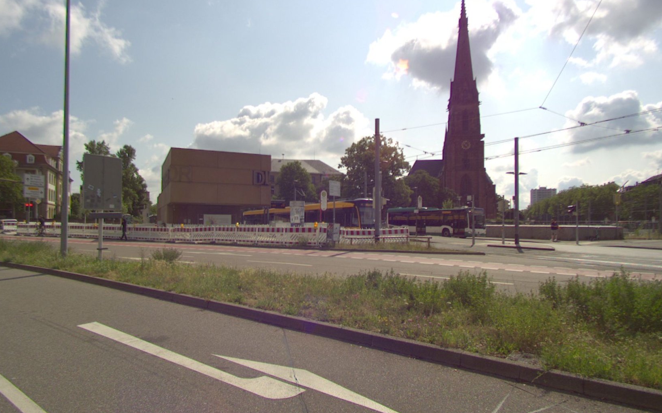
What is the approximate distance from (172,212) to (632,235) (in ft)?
160

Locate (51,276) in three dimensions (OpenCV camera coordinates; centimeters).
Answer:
(-714, 174, 981)

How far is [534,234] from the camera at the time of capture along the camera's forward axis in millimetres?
41267

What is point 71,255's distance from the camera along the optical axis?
42.3 feet

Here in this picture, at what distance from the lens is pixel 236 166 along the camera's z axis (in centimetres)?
3636

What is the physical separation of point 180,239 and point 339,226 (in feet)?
42.7

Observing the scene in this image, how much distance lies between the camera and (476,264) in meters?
14.4

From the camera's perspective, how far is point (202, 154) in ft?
115

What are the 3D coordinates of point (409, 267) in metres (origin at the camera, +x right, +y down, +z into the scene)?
(2.49, 1.93, 13.18)

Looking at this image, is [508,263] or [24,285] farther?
[508,263]

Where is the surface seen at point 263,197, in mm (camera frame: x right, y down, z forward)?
(-6340, -858, 37466)

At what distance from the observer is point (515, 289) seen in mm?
9336

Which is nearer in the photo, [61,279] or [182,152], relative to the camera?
[61,279]

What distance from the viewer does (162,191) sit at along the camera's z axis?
4238 centimetres

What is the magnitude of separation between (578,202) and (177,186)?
3378 cm

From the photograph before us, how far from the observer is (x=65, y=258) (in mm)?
12522

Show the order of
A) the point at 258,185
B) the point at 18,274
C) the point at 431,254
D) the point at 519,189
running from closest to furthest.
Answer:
the point at 18,274 < the point at 431,254 < the point at 519,189 < the point at 258,185

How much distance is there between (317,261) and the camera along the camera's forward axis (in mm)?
14692

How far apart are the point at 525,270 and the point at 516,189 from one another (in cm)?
1708

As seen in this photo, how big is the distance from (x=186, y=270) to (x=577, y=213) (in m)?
34.5

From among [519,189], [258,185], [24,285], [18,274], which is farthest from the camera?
[258,185]

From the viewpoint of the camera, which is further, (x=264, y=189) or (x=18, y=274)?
(x=264, y=189)

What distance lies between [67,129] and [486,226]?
141 ft
